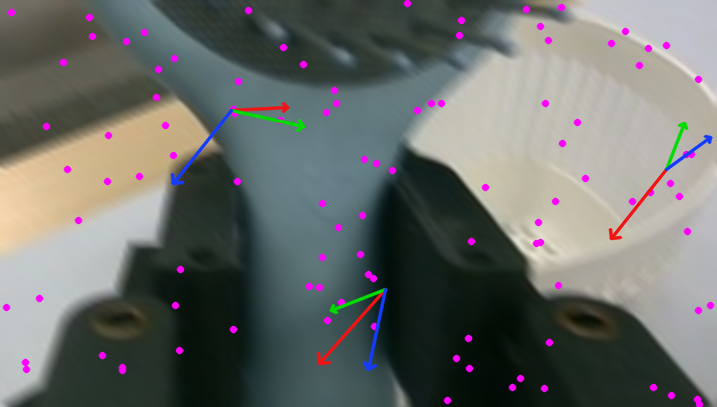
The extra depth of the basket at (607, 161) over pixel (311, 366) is 0.204 m.
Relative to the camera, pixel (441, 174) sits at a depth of 0.099 m.
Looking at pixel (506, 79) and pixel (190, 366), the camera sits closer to pixel (190, 366).
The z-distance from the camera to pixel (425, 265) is 0.085 m.
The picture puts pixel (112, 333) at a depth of 0.067 m.
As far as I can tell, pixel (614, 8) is 0.514 m from the camera.
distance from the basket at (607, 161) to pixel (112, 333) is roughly 0.263 m
